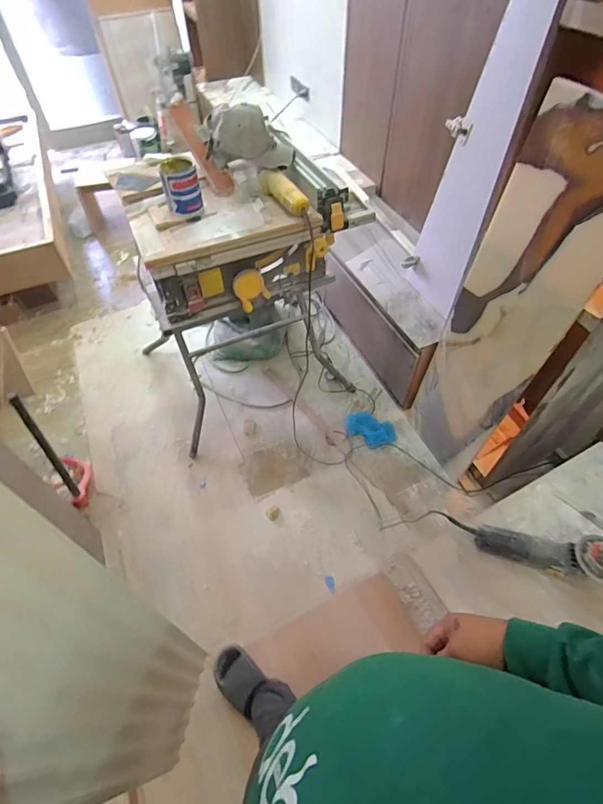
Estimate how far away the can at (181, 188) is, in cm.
114.7
